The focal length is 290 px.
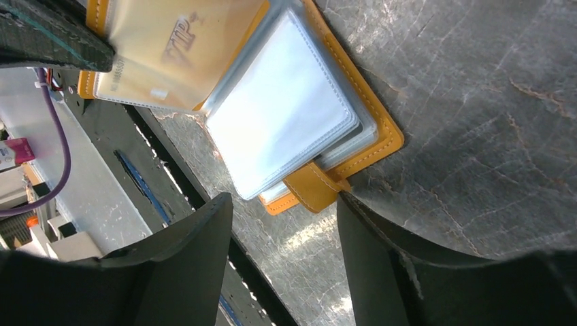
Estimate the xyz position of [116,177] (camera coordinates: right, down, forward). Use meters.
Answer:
(-0.202, 0.016, 0.347)

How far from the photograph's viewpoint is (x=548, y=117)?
95mm

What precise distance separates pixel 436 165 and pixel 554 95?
0.144 ft

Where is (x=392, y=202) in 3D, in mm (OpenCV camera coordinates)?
(51, 18, 142)

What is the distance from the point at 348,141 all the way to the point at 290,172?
0.109 feet

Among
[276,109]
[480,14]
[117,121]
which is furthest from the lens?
[117,121]

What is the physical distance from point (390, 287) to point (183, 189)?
231 millimetres

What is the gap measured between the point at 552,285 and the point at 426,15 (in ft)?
0.330

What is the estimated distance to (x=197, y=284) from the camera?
90 mm

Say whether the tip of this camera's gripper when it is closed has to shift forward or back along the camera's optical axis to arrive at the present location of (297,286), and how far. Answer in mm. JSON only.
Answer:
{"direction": "forward", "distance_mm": 67}

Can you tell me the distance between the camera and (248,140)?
6.25 inches

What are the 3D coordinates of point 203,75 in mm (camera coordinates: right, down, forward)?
(-44, -47, 154)

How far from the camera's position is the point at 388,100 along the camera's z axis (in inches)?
4.91

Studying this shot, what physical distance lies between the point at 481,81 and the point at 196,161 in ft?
0.644

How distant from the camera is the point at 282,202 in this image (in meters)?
0.179

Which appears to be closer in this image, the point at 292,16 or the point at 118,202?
the point at 292,16

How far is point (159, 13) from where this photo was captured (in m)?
0.119

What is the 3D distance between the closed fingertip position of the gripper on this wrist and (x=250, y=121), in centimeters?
4.3

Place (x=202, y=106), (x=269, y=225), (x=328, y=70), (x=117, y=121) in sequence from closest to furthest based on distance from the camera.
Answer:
(x=328, y=70) < (x=202, y=106) < (x=269, y=225) < (x=117, y=121)

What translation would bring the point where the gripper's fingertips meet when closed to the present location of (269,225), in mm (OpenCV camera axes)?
(-11, 27, 59)

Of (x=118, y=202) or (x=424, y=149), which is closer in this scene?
(x=424, y=149)

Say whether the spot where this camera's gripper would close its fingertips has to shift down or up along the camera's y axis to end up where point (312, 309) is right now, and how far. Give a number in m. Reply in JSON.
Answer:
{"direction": "down", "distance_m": 0.090}

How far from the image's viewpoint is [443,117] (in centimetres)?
11.4

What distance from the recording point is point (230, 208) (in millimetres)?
141

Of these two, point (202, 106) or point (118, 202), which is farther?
point (118, 202)

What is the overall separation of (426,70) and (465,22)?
0.019 m

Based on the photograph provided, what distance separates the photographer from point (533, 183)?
10.4cm
